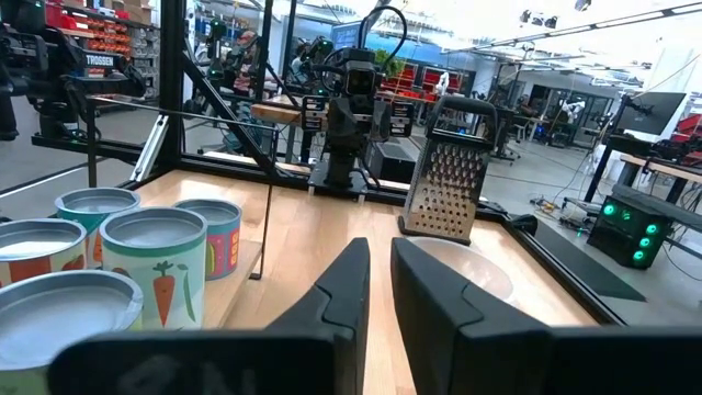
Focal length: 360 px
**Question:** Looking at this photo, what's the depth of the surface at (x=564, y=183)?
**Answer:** Close to 451.7 cm.

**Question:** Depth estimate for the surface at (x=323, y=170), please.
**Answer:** Roughly 81.9 cm.

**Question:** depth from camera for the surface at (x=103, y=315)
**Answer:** 16.6 cm.

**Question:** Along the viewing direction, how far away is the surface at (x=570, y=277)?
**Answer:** The camera is 54.4 cm from the surface at (x=570, y=277).

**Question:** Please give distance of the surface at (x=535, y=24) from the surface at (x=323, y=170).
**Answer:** Close to 505.6 cm.

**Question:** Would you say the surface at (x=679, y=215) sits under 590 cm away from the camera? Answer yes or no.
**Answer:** Yes.

